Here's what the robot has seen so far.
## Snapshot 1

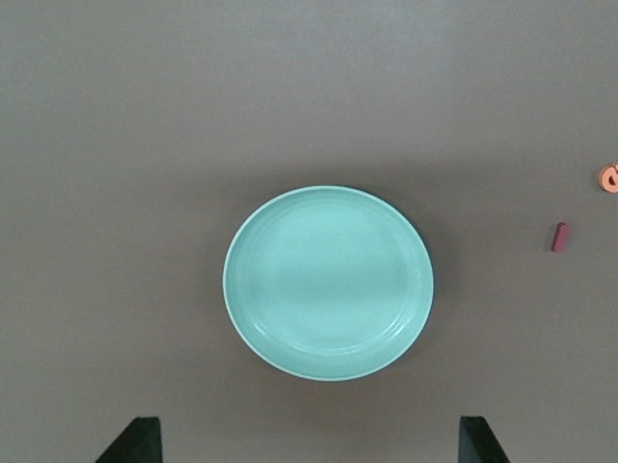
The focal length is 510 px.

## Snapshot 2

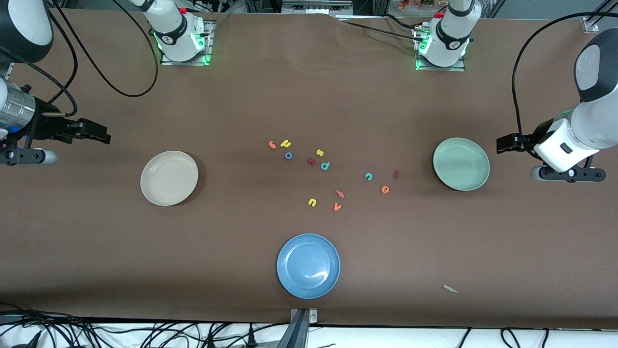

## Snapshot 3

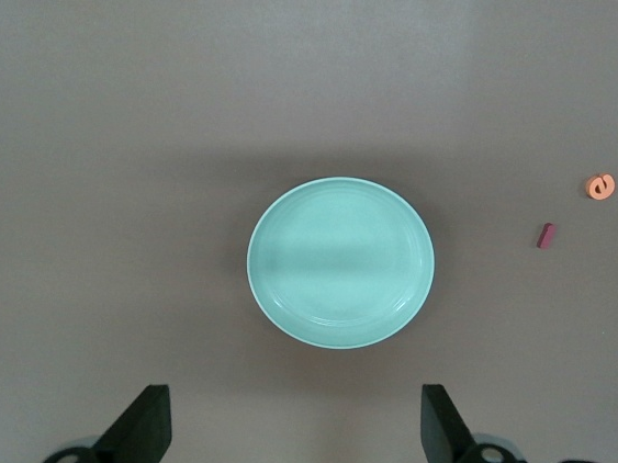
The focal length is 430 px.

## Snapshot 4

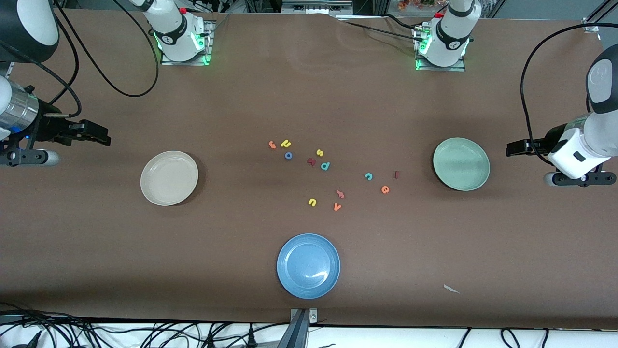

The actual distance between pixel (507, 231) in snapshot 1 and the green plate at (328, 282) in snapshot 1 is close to 0.179 meters.
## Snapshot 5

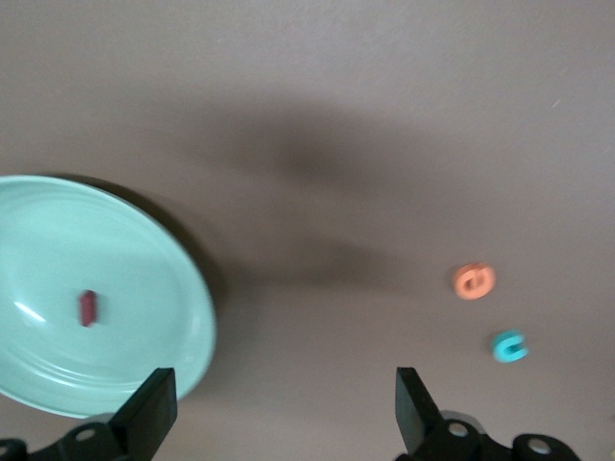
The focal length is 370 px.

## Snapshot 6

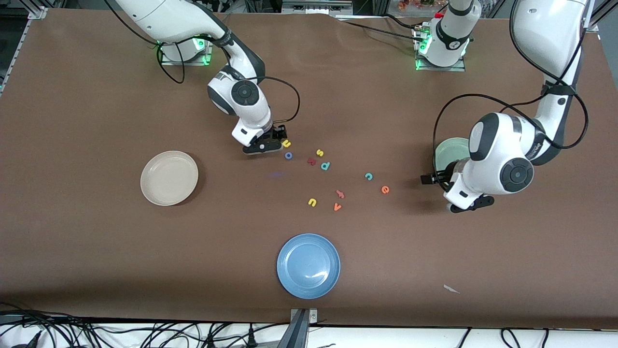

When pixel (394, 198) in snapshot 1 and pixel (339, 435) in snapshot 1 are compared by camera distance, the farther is pixel (339, 435) in snapshot 1.
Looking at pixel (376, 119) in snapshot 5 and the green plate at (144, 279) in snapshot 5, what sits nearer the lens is pixel (376, 119) in snapshot 5.
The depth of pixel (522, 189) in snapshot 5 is 0.243 meters.
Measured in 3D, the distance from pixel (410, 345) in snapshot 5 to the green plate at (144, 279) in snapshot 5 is 0.208 meters.
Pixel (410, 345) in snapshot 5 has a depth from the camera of 0.295 meters.
